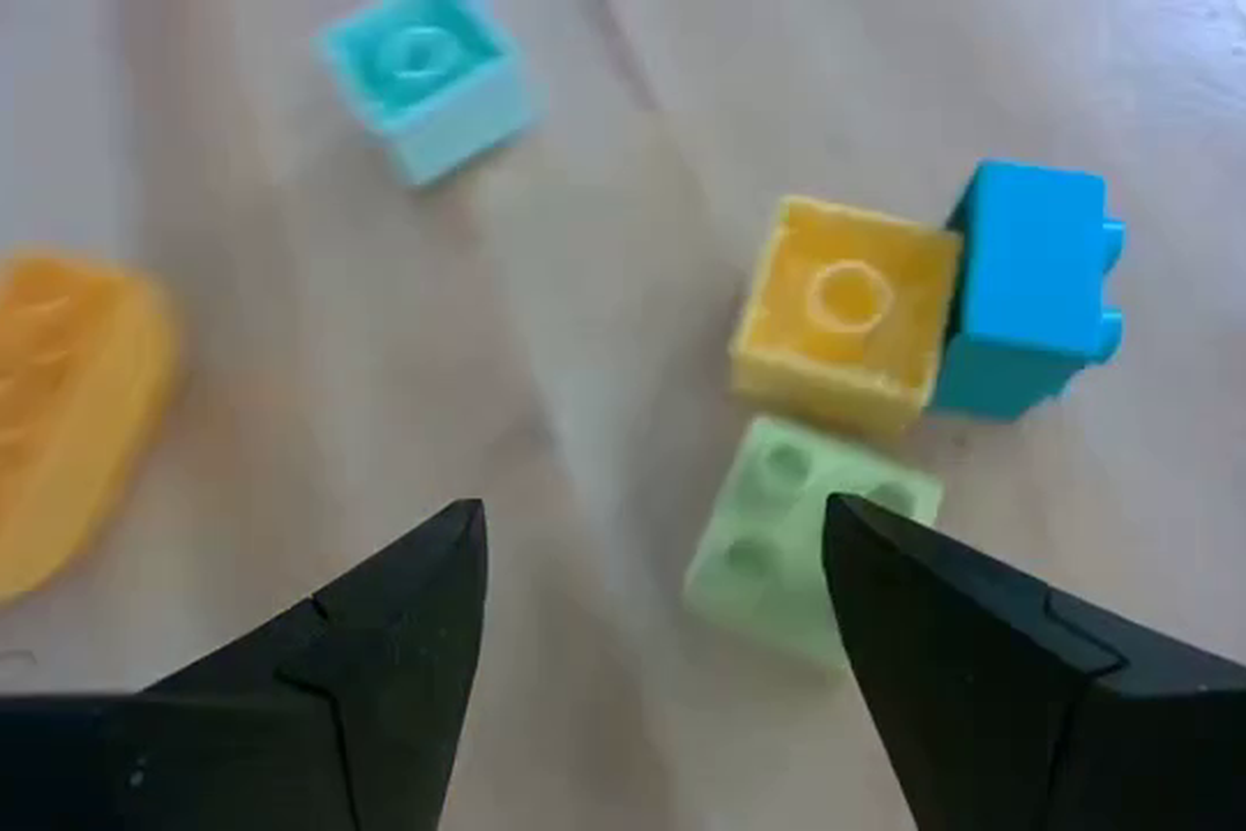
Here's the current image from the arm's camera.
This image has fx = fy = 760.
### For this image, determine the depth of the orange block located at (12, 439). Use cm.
Looks like 13.5 cm.

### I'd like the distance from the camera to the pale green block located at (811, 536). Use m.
Close to 0.116 m.

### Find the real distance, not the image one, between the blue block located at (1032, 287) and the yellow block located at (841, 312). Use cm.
Estimated: 2.8 cm.

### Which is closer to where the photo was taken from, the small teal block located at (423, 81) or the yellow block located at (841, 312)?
The yellow block is closer.

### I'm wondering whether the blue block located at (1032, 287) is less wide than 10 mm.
no

